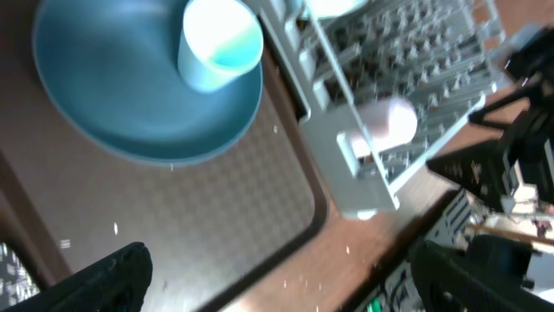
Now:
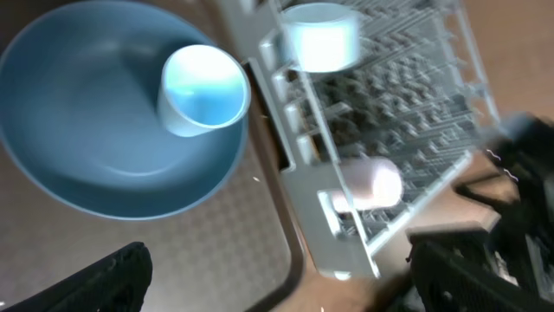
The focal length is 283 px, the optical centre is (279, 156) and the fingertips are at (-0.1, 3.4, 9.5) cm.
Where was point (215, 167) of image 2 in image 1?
[238, 116]
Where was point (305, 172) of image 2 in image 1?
[322, 117]
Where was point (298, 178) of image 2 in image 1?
[315, 124]
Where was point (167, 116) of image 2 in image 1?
[187, 70]
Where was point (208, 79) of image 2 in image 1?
[224, 32]
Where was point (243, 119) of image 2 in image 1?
[260, 68]
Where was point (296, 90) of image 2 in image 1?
[307, 38]
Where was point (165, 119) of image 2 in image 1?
[186, 73]
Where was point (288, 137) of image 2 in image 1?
[303, 86]
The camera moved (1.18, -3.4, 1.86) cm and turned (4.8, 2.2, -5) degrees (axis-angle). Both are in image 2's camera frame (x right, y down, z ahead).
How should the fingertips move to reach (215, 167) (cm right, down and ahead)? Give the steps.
In image 1: (238, 116)
Lens distortion: small
Without the rotation = (238, 116) rotated by (-4.8, -2.2, 5) degrees = (230, 136)
Shift in y = 136 - 167 = -31 px
Pixels from centre = 136 - 156 = -20 px
Depth = (focal length · move down - pixels from centre · move ahead) / shift = (283 · (-3.4) - (-20) · 1.86) / (-31) = (-962.2 - (-37.2)) / (-31) = -925 / (-31) = 29.8 cm
Right of the camera = (x - centre x) · depth / focal length = (215 - 279) · 29.8 / 283 = -6.7 cm
Down from the camera = (y - centre y) · depth / focal length = (167 - 156) · 29.8 / 283 = 1.2 cm
Offset = (right, down, depth) - fingertips = (-6.7, 1.2, 29.8) - (-0.1, 3.4, 9.5) = (-6.6, -2.2, 20.3) cm
Is that point where the fingertips would close? no
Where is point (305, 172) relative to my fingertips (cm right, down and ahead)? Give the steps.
In image 1: (322, 117)
Lens distortion: small
Without the rotation = (322, 117) rotated by (-4.8, -2.2, 5) degrees = (313, 144)
Shift in y = 144 - 172 = -28 px
Pixels from centre = 144 - 156 = -12 px
Depth = (focal length · move down - pixels from centre · move ahead) / shift = (283 · (-3.4) - (-12) · 1.86) / (-28) = (-962.2 - (-22.32)) / (-28) = -939.88 / (-28) = 33.6 cm
Right of the camera = (x - centre x) · depth / focal length = (305 - 279) · 33.6 / 283 = 3.1 cm
Down from the camera = (y - centre y) · depth / focal length = (172 - 156) · 33.6 / 283 = 1.9 cm
Offset = (right, down, depth) - fingertips = (3.1, 1.9, 33.6) - (-0.1, 3.4, 9.5) = (3.2, -1.5, 24.1) cm
Is that point where the fingertips would close? no
